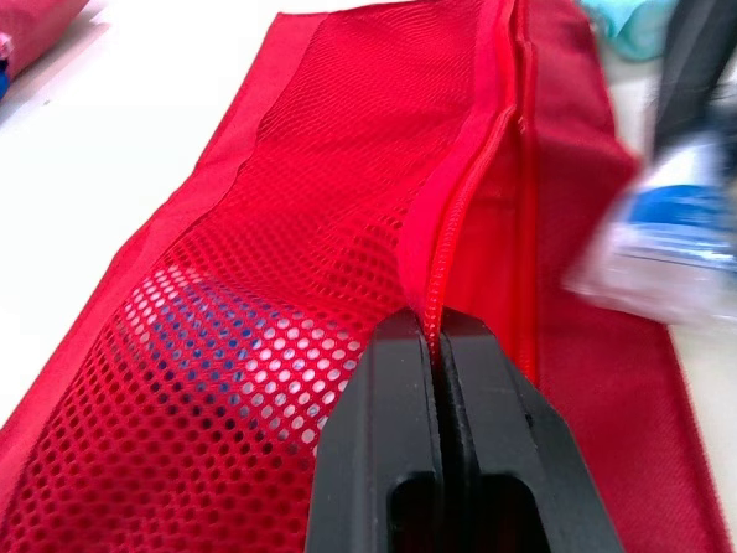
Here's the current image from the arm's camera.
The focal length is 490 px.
the spot at pixel x=382, y=35 depth from viewpoint:
245 mm
farther from viewpoint the spot at pixel x=565, y=94 vs the spot at pixel x=141, y=316:
the spot at pixel x=565, y=94
straight-line distance the spot at pixel x=525, y=334 to the spot at pixel x=74, y=422:
107 mm
the spot at pixel x=403, y=67 depth:
220 mm
the spot at pixel x=525, y=334 z distance from camera:
118 mm
distance the spot at pixel x=141, y=316 to the spot at pixel x=245, y=332:
32 mm
camera-to-spot at pixel x=245, y=332 distance:
111 mm
viewer distance to the spot at pixel x=74, y=422:
111 mm
